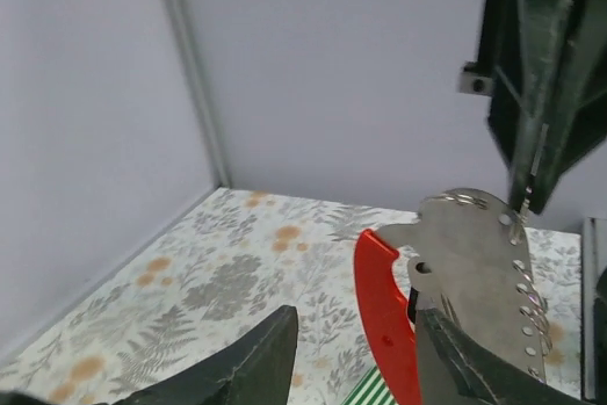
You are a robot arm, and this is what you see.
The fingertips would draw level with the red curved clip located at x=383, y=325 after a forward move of 30mm.
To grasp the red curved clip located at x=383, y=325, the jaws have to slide right.
